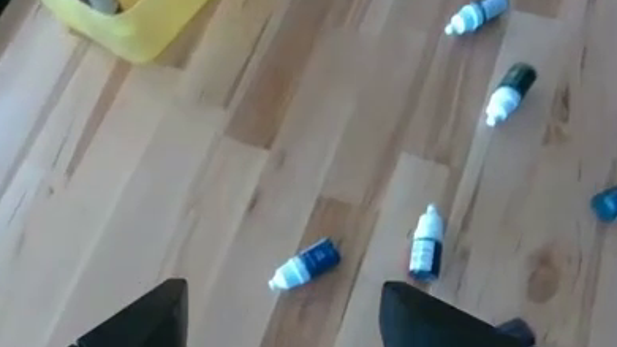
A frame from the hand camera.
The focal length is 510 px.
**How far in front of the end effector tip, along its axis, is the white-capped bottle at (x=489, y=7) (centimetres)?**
31.6 centimetres

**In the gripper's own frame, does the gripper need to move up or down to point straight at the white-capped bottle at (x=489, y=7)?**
up

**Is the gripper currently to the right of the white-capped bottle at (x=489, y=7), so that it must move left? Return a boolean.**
false

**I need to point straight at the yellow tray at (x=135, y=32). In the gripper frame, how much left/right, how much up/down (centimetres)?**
left by 9.3 centimetres, then up by 5.6 centimetres

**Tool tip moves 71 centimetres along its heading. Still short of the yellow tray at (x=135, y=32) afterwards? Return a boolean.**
false

